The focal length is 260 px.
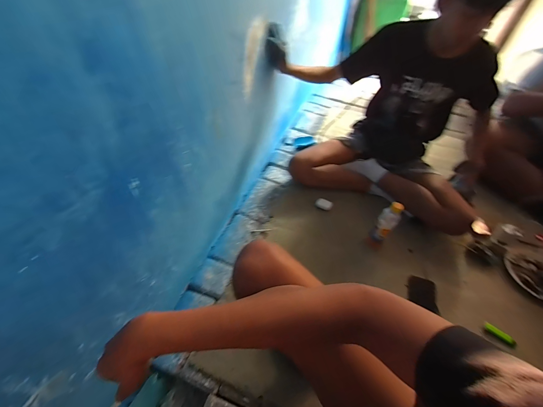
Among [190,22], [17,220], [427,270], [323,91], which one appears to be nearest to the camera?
[17,220]

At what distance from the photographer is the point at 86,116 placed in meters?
0.375

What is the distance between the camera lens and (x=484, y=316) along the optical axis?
78.5 centimetres

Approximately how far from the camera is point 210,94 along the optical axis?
2.090 ft

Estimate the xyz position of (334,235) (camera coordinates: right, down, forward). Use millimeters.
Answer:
(246, 124, 1012)

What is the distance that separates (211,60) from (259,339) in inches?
23.11

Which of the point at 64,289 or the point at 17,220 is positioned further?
the point at 64,289

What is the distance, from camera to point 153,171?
54.3 cm

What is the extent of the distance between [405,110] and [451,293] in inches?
26.65

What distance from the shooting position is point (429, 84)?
35.74 inches

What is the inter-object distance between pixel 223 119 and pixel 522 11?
84.42 inches

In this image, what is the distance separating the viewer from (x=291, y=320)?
297mm

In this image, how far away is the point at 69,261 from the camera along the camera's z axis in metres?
0.425

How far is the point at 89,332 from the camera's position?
0.503 m

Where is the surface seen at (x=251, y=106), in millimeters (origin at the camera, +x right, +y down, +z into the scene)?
(-69, -336, 903)

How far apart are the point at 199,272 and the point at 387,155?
0.947m

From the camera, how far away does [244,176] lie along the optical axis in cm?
105.0

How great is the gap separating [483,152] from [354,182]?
56.8cm

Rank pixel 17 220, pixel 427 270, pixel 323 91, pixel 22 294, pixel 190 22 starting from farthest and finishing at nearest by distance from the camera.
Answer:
pixel 323 91
pixel 427 270
pixel 190 22
pixel 22 294
pixel 17 220

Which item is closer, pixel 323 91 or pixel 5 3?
pixel 5 3

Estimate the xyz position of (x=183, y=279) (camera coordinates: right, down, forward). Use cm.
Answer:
(-27.0, 23.2, 79.9)

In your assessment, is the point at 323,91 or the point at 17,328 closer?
the point at 17,328

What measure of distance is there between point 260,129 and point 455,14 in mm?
706
